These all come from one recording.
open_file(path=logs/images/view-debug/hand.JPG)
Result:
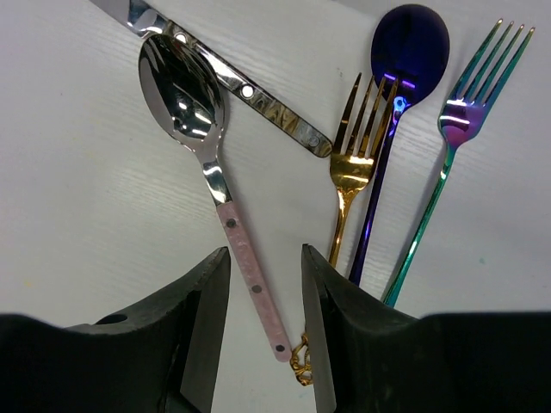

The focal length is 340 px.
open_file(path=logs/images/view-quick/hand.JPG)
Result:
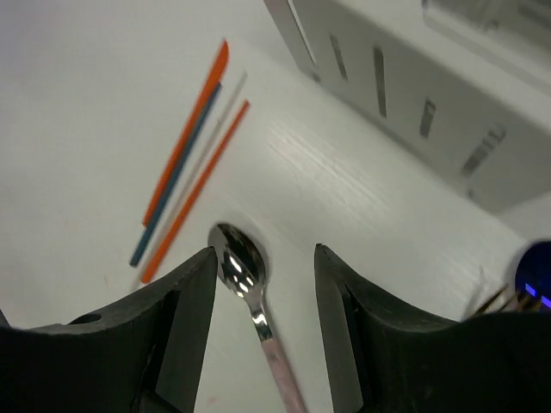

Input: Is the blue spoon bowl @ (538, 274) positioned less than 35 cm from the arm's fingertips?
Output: Yes
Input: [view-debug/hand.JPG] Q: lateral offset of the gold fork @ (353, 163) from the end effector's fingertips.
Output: 5 cm to the right
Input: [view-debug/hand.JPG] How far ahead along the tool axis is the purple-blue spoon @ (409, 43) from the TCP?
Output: 9 cm
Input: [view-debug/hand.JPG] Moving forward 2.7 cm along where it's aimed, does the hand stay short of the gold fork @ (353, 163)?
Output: Yes
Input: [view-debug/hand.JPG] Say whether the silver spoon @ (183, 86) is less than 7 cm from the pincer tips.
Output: No
